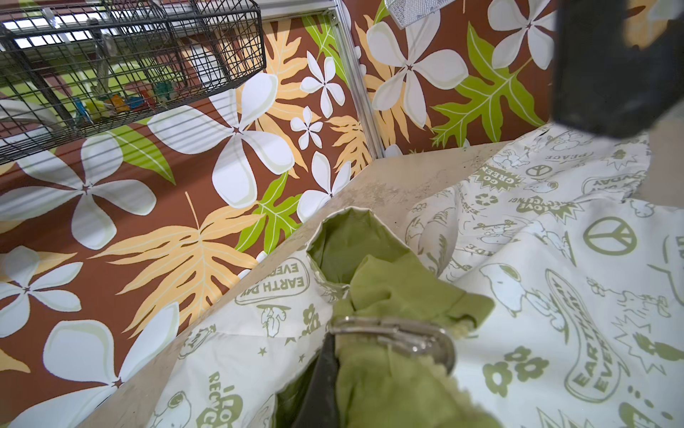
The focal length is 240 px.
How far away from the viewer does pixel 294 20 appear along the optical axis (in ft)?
1.784

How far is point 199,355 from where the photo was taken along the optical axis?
0.649 ft

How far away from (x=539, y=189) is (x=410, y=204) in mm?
175

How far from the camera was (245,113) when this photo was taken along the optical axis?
47.5cm

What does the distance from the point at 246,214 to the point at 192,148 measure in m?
0.144

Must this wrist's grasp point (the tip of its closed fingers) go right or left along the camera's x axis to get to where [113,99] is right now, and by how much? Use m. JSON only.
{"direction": "left", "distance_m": 0.225}

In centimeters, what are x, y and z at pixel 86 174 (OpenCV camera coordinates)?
(-34.3, -4.7, 32.3)

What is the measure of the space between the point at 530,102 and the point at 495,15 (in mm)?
170

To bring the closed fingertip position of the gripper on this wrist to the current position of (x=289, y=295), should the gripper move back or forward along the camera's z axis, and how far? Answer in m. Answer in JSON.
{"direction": "forward", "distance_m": 0.129}

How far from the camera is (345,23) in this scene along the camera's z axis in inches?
24.43

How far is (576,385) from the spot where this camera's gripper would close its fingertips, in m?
0.146

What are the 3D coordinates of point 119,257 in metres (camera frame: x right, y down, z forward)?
(-0.323, 0.063, 0.349)

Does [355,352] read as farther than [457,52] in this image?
No

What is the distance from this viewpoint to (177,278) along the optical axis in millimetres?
402

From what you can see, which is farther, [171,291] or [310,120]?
[310,120]

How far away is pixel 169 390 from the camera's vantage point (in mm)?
185

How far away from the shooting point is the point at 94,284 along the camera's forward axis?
332 millimetres

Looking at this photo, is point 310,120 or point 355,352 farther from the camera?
point 310,120

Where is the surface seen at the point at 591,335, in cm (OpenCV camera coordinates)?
(15.7, 7.3, 14.9)

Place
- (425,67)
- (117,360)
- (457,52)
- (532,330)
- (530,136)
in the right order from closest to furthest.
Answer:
(532,330), (117,360), (530,136), (457,52), (425,67)

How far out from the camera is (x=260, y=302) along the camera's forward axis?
22.3 centimetres

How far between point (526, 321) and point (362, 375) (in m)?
0.111

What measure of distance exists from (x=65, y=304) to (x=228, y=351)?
0.949ft

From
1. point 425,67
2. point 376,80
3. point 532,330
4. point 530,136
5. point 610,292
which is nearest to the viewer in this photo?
point 532,330

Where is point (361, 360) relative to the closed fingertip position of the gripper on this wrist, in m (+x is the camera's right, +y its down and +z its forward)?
(0.006, -0.011, -0.028)

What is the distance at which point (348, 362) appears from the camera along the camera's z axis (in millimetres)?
69

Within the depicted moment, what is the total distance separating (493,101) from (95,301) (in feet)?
2.552
